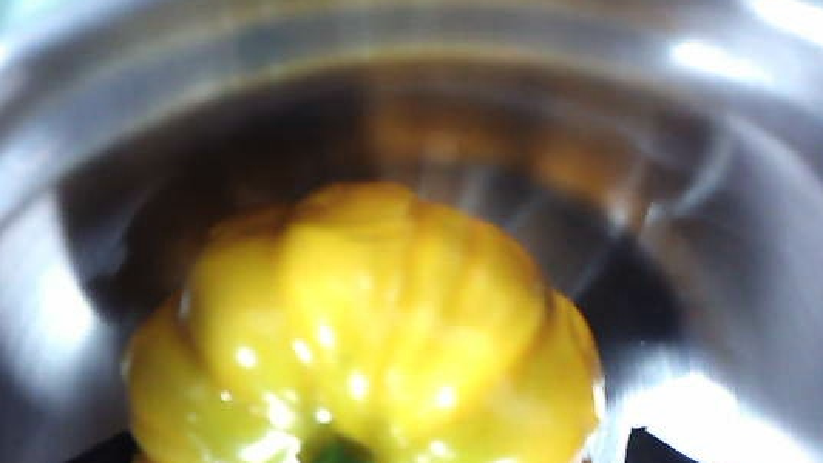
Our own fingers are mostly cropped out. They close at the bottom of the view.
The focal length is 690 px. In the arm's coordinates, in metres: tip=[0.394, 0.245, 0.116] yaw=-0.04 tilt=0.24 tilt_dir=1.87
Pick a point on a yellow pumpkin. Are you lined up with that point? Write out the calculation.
Yellow pumpkin: pixel (369, 398)
Where the gripper would land: (387, 453)
Offset right in the picture ~ -0.001 m
Offset up in the picture ~ 0.019 m
Picture right, in the arm's axes = (cos(yaw), sin(yaw)) = (cos(-0.04), sin(-0.04)) = (0.999, -0.040)
Picture up, in the arm's axes = (-sin(yaw), cos(yaw)) = (0.040, 0.999)
Move = offset right * picture right + offset up * picture up = -0.001 * (0.999, -0.040) + 0.019 * (0.040, 0.999) = (0.000, 0.019) m
Target = tip + move = (0.394, 0.245) + (0.000, 0.019) = (0.394, 0.264) m
Distance to move = sqrt(0.000**2 + 0.019**2) = 0.019 m
Lined up (within 0.02 m)? 0.019 < 0.02, so yes
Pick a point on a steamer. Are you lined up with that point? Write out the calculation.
Steamer: pixel (385, 43)
Where the gripper would land: (387, 453)
Offset right in the picture ~ -0.003 m
Offset up in the picture ~ 0.072 m
Picture right, in the arm's axes = (cos(yaw), sin(yaw)) = (cos(-0.04), sin(-0.04)) = (0.999, -0.040)
Picture up, in the arm's axes = (-sin(yaw), cos(yaw)) = (0.040, 0.999)
Move = offset right * picture right + offset up * picture up = -0.003 * (0.999, -0.040) + 0.072 * (0.040, 0.999) = (0.000, 0.072) m
Target = tip + move = (0.394, 0.245) + (0.000, 0.072) = (0.394, 0.317) m
Distance to move = sqrt(0.000**2 + 0.072**2) = 0.072 m
Lined up (within 0.02 m)? 0.072 >= 0.02, so no
